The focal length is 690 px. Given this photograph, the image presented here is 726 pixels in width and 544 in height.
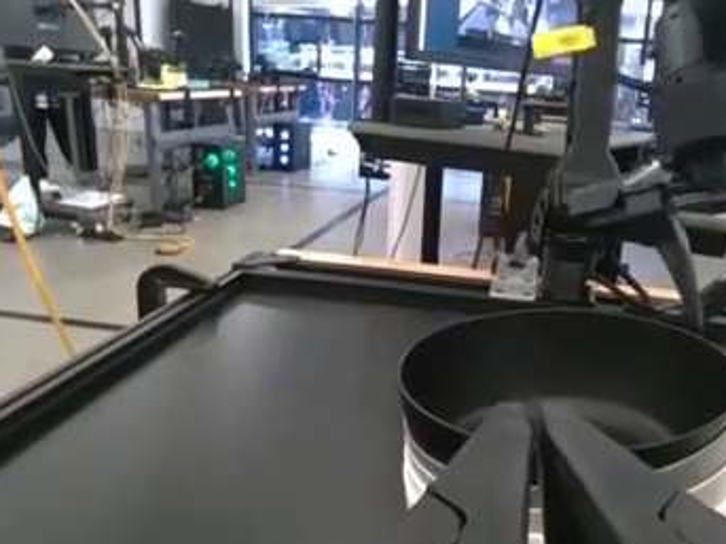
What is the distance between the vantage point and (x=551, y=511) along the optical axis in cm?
8.5

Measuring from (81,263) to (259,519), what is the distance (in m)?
3.864

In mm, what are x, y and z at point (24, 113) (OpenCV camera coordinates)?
(-1937, -911, 4395)

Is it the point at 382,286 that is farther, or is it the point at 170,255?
the point at 170,255

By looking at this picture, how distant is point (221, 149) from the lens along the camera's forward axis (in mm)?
5176

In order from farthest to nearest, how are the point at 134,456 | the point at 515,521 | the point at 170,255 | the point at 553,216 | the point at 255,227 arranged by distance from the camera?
the point at 255,227 → the point at 170,255 → the point at 553,216 → the point at 134,456 → the point at 515,521

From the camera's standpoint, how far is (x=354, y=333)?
0.662 metres

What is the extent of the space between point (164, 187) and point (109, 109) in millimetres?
585

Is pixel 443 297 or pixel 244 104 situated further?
pixel 244 104

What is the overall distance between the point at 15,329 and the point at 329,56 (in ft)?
10.699

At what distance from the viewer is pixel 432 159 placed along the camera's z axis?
1.302 meters

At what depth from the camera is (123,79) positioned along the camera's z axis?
4506mm

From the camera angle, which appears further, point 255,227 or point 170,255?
point 255,227

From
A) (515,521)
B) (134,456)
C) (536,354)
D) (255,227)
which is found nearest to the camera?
(515,521)

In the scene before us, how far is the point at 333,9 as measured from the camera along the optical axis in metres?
5.399

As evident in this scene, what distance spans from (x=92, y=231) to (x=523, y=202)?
3.800m

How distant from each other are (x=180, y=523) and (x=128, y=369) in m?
0.220

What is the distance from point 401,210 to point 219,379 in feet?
4.448

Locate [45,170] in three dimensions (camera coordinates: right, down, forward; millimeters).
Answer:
(-1917, -611, 4598)

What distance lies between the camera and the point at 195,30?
5.060 metres

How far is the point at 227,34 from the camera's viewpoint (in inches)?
204.53

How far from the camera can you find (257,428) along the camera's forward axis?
19.14 inches

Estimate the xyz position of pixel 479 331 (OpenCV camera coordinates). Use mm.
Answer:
(61, 31, 349)
